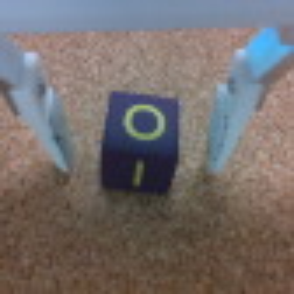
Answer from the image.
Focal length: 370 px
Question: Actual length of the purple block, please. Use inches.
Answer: Roughly 1.8 inches.

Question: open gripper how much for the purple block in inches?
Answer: Roughly 1.3 inches.

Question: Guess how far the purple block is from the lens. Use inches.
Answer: Roughly 6.3 inches.

